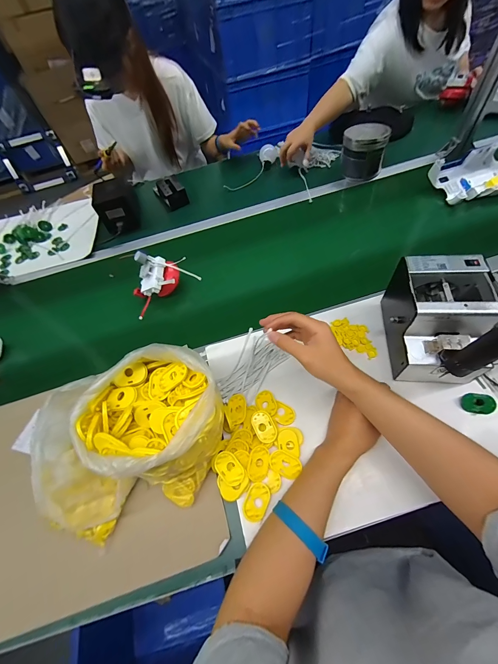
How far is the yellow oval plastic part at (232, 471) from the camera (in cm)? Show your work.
Edge pixels: (217, 454), (240, 483)
Physical span ≈ 6.1 cm
Apparent span = sqrt((240 - 217)^2 + (483 - 454)^2) = 37 px
Focal length ≈ 270 px
Depth = focal length * physical span / apparent span = 270 * 6.1 / 37 = 44.5 cm
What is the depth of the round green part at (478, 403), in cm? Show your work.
Edge pixels: (459, 402), (496, 405)
Physical span ≈ 6.4 cm
Apparent span = sqrt((496 - 459)^2 + (405 - 402)^2) = 37 px
Depth = focal length * physical span / apparent span = 270 * 6.4 / 37 = 46.7 cm
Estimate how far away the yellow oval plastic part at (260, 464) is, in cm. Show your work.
Edge pixels: (261, 445), (254, 482)
Physical span ≈ 6.4 cm
Apparent span = sqrt((261 - 254)^2 + (482 - 445)^2) = 38 px
Depth = focal length * physical span / apparent span = 270 * 6.4 / 38 = 45.5 cm
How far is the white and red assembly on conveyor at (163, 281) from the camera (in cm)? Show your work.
Edge pixels: (141, 251), (141, 320)
Physical span ≈ 16.9 cm
Apparent span = 320 - 251 = 69 px
Depth = focal length * physical span / apparent span = 270 * 16.9 / 69 = 66.1 cm
